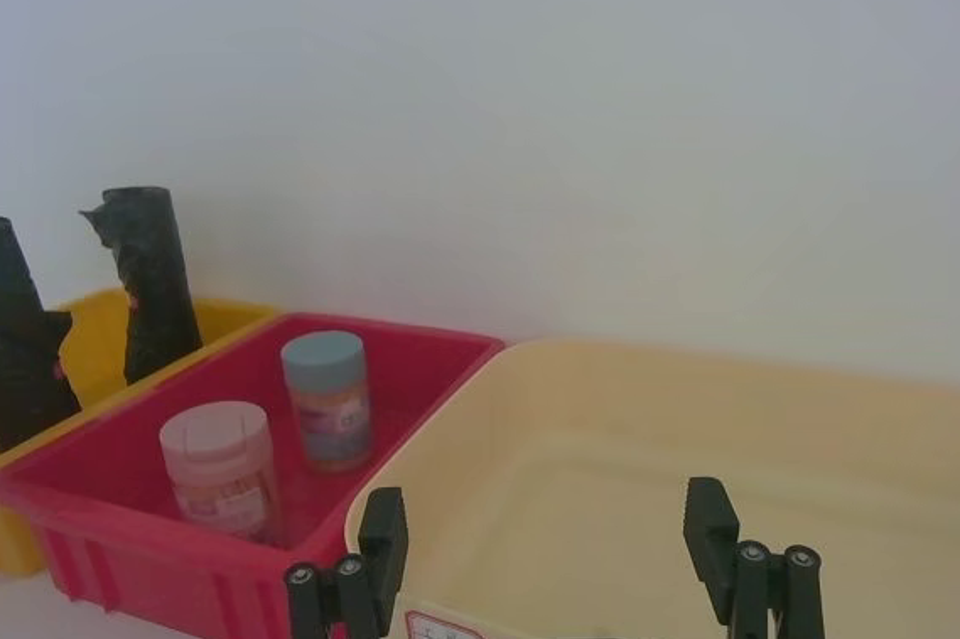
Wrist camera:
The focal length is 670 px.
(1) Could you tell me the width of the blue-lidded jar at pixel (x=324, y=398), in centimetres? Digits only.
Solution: 4.7
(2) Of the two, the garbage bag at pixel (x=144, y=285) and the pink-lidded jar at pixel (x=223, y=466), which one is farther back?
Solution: garbage bag
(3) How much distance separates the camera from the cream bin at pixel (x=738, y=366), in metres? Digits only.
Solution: 0.400
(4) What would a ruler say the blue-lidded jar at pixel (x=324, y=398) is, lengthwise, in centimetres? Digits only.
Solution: 8.7
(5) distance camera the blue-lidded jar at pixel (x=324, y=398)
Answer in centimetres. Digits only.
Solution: 39.8
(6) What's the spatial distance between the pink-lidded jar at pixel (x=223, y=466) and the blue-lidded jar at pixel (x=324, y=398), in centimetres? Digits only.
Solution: 9.5
